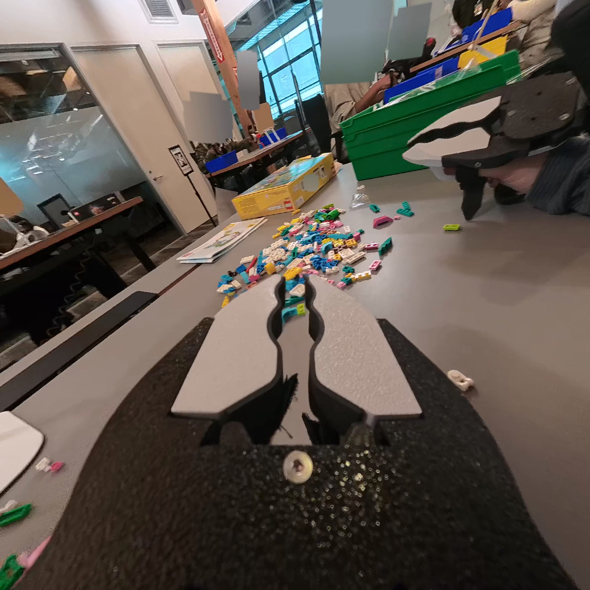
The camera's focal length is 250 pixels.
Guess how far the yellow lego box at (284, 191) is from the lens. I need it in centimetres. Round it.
57 cm.
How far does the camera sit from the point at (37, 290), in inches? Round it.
49 in.
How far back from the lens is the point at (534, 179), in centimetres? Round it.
26 cm.
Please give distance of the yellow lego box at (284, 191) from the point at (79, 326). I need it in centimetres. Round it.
50 cm.
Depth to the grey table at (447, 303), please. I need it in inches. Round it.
8 in.
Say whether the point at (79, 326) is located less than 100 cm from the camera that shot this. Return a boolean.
True
